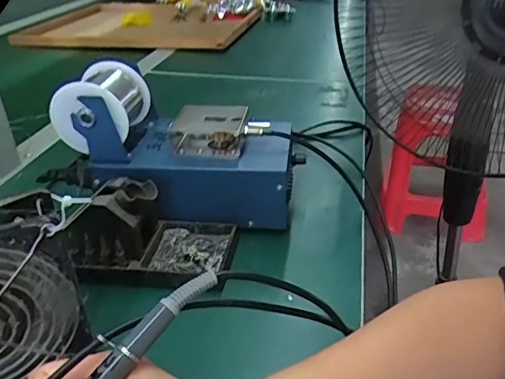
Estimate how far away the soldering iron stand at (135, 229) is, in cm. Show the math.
Edge pixels: (67, 228), (238, 241)
True size ≈ 14.6 cm
Size in the image = sqrt((238 - 67)^2 + (241 - 228)^2) = 171 px
Focal length ≈ 500 px
Depth = focal length * true size / size in the image = 500 * 14.6 / 171 = 42.7 cm
